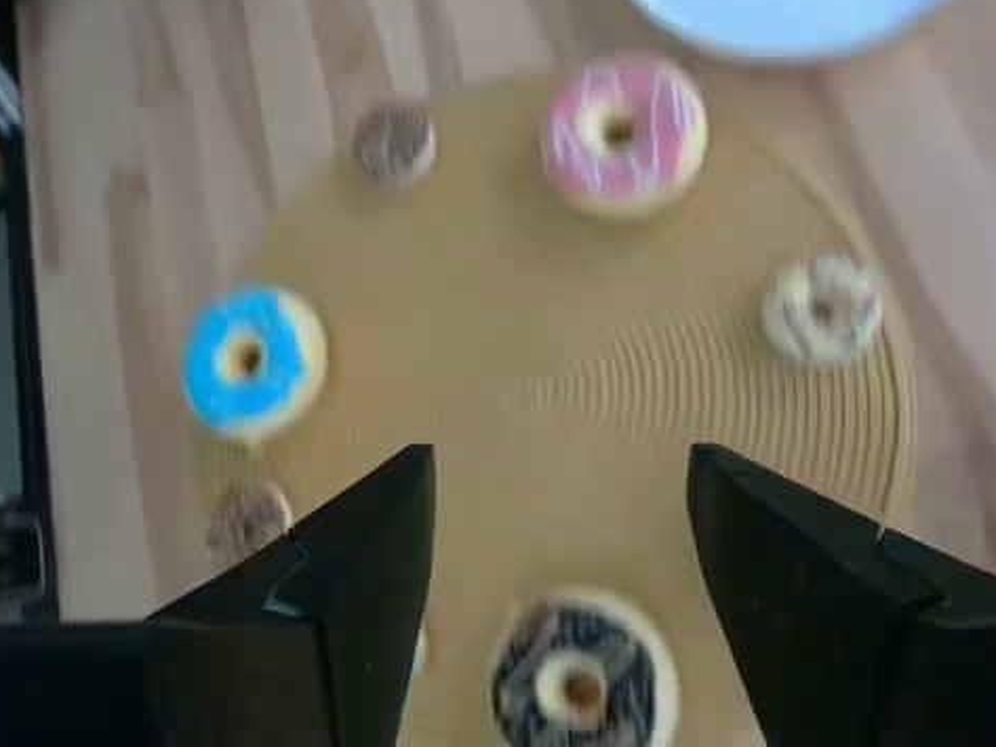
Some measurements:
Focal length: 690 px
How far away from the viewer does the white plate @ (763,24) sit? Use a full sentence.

The z-distance from the camera to the white plate is 35.2 cm.

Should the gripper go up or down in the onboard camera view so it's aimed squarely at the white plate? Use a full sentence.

Per the wrist feed, pointing the jaws at the white plate needs a move up.

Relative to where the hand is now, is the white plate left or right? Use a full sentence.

Relative to the end effector, the white plate falls on the right.

